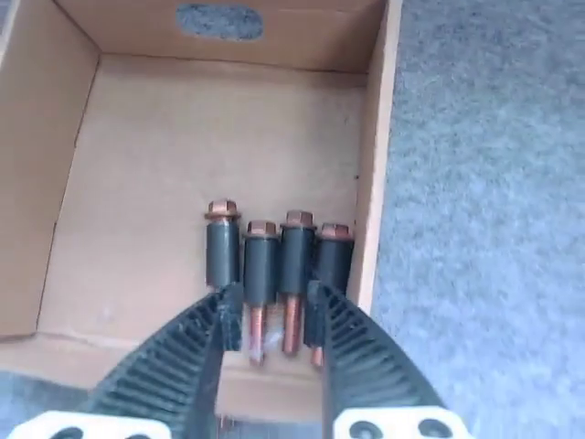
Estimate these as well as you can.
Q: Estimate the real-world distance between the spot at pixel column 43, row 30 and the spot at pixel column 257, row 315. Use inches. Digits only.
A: 7.4
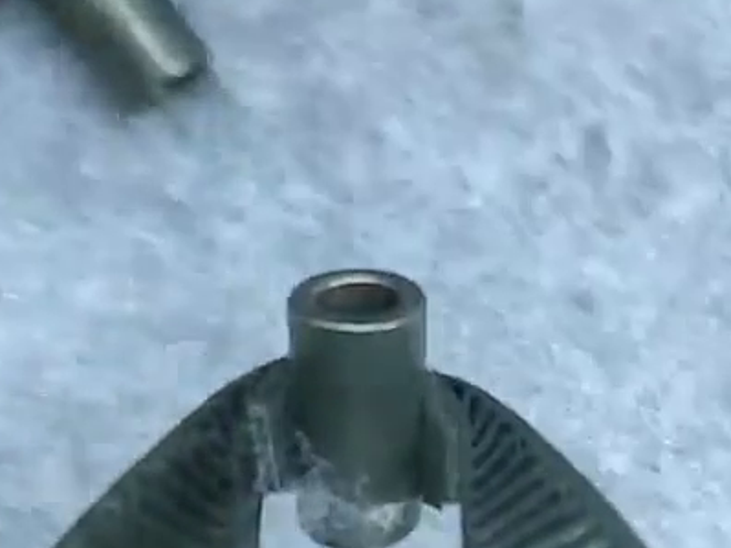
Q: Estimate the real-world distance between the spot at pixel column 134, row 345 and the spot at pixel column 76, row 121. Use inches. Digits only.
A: 1.7
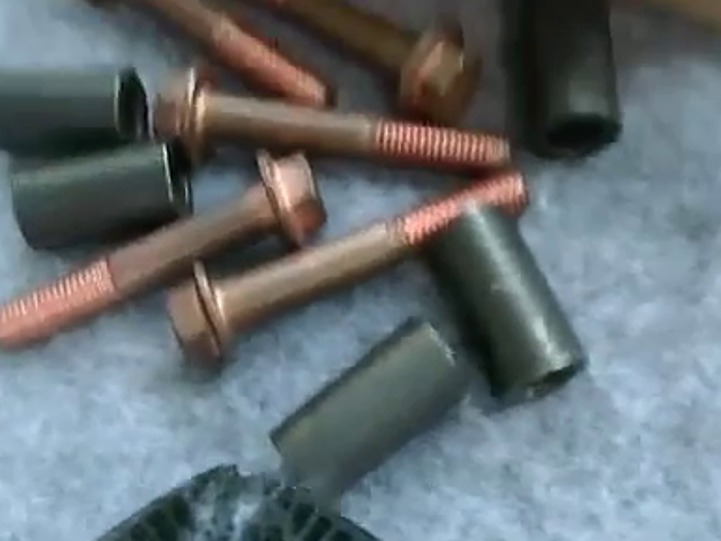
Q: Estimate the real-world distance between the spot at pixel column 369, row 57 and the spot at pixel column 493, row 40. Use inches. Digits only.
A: 1.1
